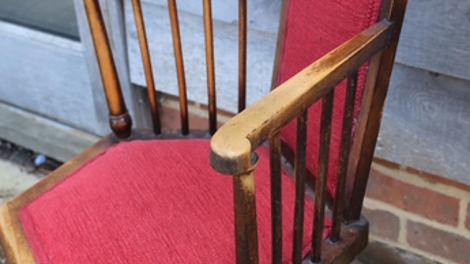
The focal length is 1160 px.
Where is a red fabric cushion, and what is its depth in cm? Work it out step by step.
Pixel: (149, 236)
Opposite edges: (32, 246), (309, 219)
Span in pixels = sqrt((309 - 32)**2 + (246 - 219)**2) = 278 px
Physical span ~ 38.5 cm
Depth = focal length * physical span / span in pixels = 1160 * 38.5 / 278 = 160.6 cm
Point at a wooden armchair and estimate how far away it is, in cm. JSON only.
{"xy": [229, 184], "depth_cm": 168.2}
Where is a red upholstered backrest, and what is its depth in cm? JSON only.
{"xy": [331, 4], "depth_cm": 160.9}
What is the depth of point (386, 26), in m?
1.504
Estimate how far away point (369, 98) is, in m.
1.545
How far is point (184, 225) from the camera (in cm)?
160.5
